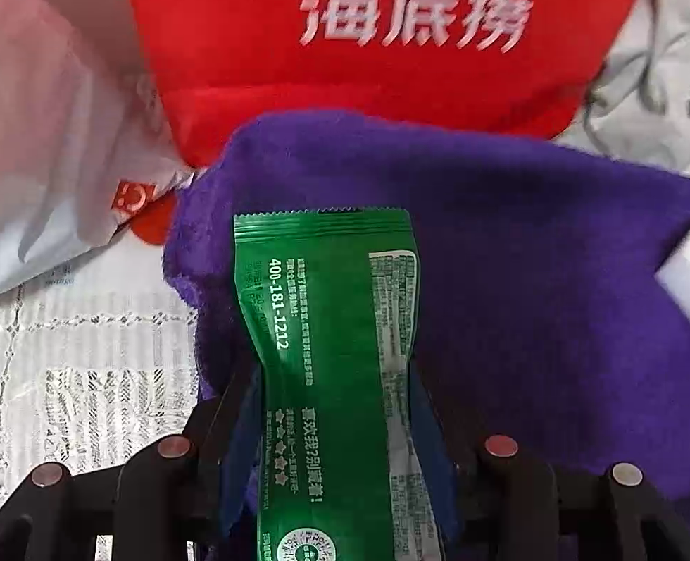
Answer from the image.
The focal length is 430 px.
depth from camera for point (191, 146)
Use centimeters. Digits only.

20.2

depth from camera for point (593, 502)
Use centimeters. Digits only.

6.8

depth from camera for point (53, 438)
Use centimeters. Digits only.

14.8

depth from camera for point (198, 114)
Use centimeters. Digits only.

18.3

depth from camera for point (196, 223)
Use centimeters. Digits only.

16.9

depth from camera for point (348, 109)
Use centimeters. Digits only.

19.0

